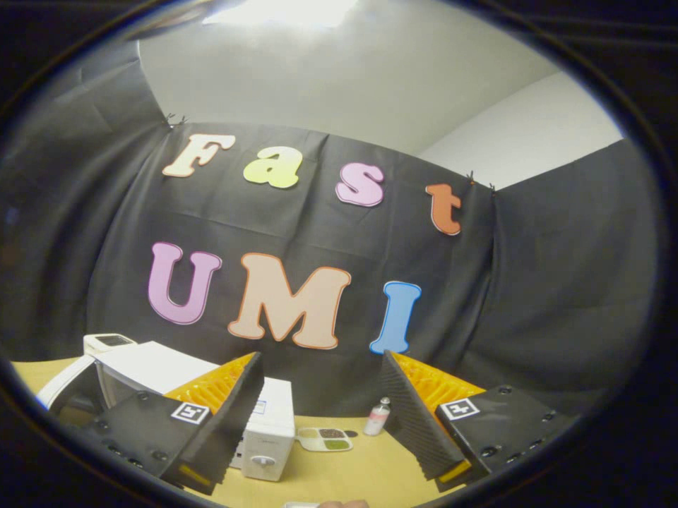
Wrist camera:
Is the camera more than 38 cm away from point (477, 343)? yes
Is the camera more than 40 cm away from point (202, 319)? yes
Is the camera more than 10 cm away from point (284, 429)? yes
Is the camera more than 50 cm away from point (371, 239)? yes
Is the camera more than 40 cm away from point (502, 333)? yes
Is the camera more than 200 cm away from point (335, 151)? no
